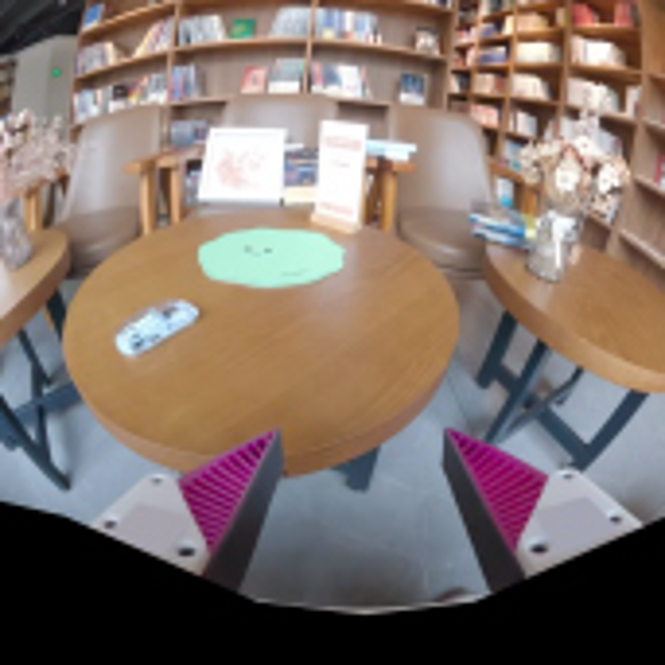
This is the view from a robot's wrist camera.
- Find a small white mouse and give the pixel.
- (157, 328)
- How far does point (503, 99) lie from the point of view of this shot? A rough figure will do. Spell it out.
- two hundred forty-five centimetres
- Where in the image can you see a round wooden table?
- (301, 371)
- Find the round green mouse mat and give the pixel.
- (270, 258)
